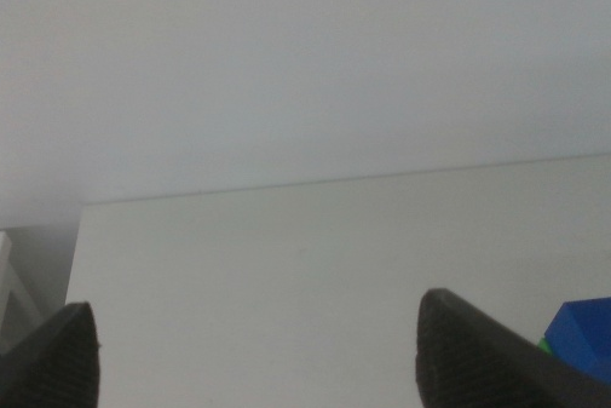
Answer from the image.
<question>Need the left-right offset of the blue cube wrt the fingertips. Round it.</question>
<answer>right: 27 cm</answer>
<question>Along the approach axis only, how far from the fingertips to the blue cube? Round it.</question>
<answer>27 cm</answer>
